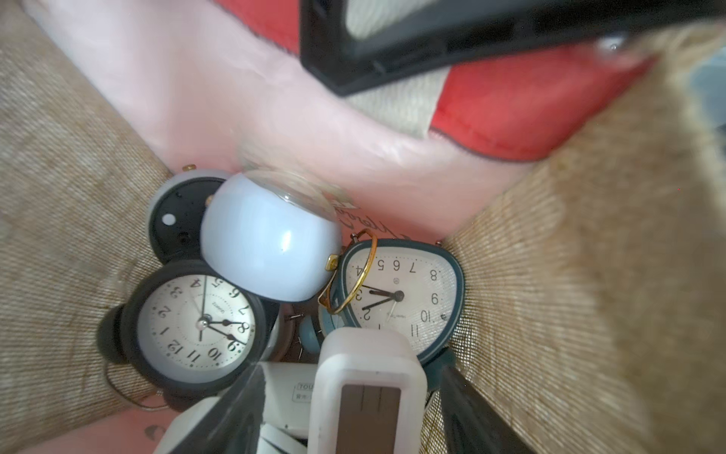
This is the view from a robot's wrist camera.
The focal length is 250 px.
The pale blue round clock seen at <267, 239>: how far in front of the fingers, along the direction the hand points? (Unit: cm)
Approx. 6.0 cm
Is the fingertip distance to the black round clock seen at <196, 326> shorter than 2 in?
No
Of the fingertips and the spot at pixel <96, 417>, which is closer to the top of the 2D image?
The fingertips
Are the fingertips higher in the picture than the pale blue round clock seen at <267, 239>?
No
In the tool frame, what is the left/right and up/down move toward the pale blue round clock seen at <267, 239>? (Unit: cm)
5.0 cm to the left; 2.1 cm up
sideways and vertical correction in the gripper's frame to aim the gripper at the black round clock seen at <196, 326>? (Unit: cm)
10.3 cm to the left; 3.6 cm down
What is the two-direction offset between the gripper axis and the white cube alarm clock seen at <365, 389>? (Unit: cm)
0.3 cm to the right; 2.5 cm down
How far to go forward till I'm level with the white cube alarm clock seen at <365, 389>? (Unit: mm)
Approx. 11 mm
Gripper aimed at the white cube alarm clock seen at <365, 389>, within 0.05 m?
Yes
